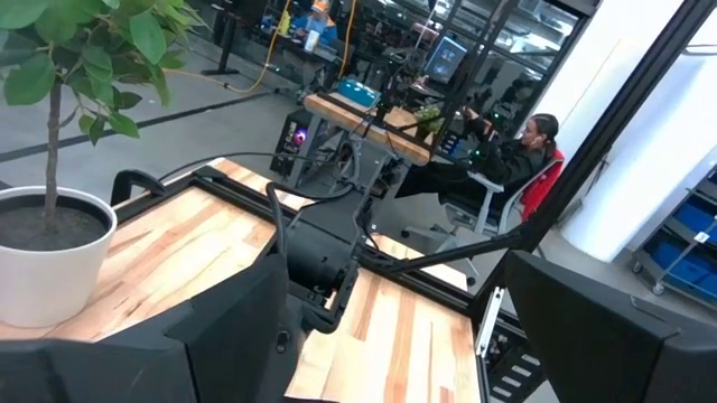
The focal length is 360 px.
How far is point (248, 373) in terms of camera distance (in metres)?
0.080

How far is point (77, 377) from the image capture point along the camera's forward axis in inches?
1.54

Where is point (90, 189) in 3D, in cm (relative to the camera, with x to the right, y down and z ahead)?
(-149.0, -8.4, 196.6)

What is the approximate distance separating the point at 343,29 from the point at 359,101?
7.483ft

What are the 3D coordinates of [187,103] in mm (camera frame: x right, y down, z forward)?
(-1688, -982, 3488)

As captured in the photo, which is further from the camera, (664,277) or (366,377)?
(664,277)

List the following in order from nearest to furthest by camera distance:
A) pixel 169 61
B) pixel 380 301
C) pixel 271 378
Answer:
1. pixel 271 378
2. pixel 169 61
3. pixel 380 301

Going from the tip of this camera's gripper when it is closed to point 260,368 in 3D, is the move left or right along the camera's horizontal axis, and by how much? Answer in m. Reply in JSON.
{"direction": "left", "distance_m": 0.035}

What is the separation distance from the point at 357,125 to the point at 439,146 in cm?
60.5

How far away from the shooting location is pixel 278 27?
4210mm

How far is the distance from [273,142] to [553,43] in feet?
11.434

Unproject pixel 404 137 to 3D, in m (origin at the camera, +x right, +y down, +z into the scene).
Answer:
(0.258, -0.412, 2.201)

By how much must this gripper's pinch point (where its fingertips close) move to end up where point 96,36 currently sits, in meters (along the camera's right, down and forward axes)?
(-0.229, -0.158, 0.186)

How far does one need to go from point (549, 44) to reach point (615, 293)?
5121 mm

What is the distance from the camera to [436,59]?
3261mm

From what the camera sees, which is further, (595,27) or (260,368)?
(595,27)

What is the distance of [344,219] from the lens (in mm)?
347

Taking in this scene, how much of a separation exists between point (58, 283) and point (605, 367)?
21.08 inches

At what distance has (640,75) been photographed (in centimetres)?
61.4

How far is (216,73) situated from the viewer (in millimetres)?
4568

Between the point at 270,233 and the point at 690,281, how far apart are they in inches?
214.62

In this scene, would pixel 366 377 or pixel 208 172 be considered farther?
pixel 208 172

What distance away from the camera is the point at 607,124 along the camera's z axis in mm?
648

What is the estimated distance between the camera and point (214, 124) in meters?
3.328

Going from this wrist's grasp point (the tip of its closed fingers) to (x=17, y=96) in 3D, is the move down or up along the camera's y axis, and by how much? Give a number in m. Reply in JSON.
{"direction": "up", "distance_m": 0.103}

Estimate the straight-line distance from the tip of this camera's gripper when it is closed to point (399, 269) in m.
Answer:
0.763

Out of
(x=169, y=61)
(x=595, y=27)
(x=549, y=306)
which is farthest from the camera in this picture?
(x=595, y=27)
